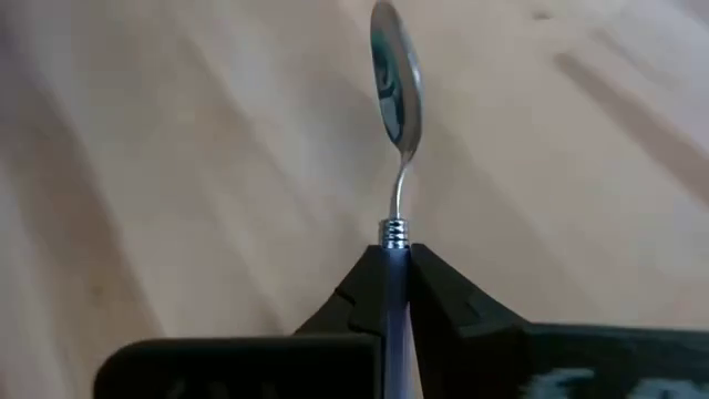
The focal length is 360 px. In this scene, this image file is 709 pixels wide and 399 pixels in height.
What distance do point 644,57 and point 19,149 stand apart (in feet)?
0.876

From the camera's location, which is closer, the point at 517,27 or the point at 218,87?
the point at 517,27

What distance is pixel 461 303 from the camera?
0.226 feet

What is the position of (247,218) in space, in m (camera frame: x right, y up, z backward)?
(-0.044, -0.007, -0.139)

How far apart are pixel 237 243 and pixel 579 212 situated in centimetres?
12.1

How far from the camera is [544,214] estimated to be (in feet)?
0.385

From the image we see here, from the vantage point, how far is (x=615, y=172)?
0.115 m

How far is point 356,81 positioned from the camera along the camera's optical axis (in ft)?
0.464

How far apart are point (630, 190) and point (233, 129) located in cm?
14.6

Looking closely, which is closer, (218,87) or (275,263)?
(275,263)

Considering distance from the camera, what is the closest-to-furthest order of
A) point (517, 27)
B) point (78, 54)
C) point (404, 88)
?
point (404, 88), point (517, 27), point (78, 54)

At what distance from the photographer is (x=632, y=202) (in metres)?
0.112

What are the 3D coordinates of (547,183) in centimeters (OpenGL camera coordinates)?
(6.2, 0.5, -11.9)

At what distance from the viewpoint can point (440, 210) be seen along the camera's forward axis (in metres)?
0.125

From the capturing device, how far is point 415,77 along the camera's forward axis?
0.354ft

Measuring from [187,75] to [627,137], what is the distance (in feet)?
0.570

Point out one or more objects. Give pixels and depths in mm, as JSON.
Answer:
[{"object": "purple-handled spoon", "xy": [396, 100], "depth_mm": 113}]

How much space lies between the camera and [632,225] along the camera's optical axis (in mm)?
111
